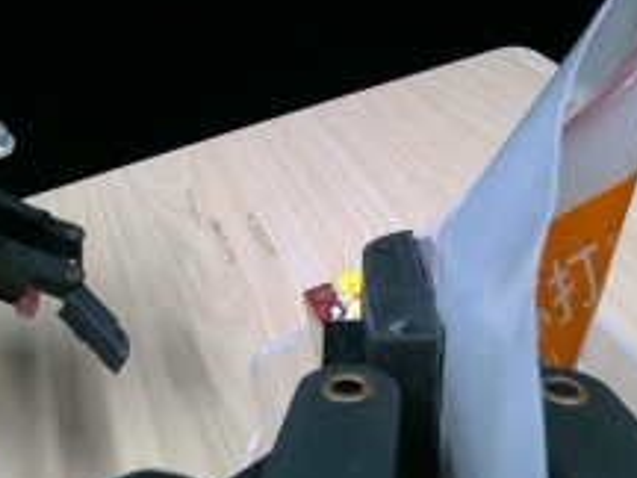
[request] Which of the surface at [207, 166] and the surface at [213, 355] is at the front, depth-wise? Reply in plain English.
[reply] It's the surface at [213, 355].
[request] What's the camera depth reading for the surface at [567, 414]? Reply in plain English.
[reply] Around 2.6 inches.
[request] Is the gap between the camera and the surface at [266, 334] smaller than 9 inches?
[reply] no
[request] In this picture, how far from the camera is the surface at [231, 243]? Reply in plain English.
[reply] That's 17.5 inches.
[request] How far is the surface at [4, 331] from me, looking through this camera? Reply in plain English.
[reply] 16.2 inches, roughly.
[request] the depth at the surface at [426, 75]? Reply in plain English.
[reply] 22.9 inches or so.
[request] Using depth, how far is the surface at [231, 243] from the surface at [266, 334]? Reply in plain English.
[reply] roughly 3.5 inches
